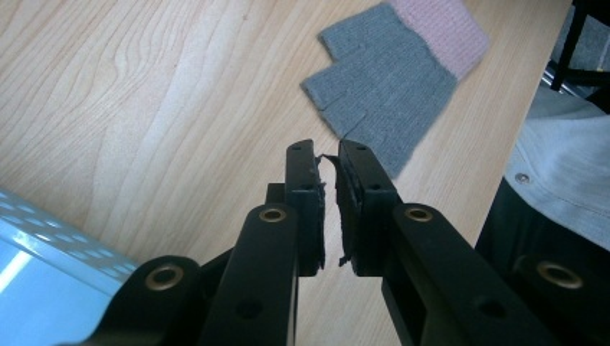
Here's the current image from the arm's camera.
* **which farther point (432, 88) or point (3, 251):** point (432, 88)
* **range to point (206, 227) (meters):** 0.196
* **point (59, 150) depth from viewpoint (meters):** 0.185
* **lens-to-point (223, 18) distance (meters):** 0.223
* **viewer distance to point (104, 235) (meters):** 0.182
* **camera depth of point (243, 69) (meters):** 0.219
